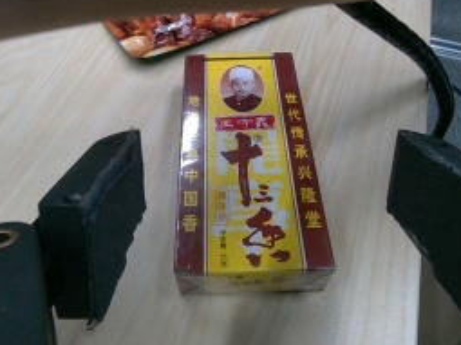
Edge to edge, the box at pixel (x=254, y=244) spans 2.2 inches.
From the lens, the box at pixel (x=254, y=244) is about 5.7 inches away.
